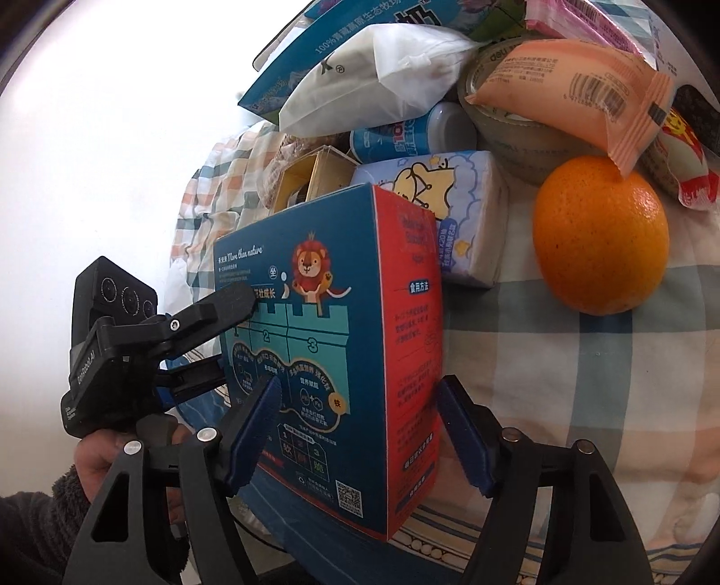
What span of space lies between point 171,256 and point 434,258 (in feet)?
2.20

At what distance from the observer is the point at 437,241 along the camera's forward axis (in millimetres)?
118

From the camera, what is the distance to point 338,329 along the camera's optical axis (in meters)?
0.09

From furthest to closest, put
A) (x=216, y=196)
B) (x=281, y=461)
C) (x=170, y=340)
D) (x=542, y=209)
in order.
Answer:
(x=216, y=196)
(x=281, y=461)
(x=170, y=340)
(x=542, y=209)

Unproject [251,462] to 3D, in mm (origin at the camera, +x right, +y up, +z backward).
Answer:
(-34, -51, -74)

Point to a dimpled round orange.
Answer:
(599, 234)

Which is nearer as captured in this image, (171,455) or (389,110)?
(171,455)

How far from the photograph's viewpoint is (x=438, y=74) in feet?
0.32

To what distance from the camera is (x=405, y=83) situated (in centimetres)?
9.3

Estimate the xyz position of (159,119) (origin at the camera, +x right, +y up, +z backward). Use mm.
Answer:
(-552, 521, -486)

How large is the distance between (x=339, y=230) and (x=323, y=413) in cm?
7.0

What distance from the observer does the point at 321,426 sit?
105mm

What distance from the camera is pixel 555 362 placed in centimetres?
10.6

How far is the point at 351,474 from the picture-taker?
99 millimetres

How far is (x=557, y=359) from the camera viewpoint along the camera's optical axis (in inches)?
4.12

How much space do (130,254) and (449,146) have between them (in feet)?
2.39

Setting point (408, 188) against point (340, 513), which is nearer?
point (340, 513)
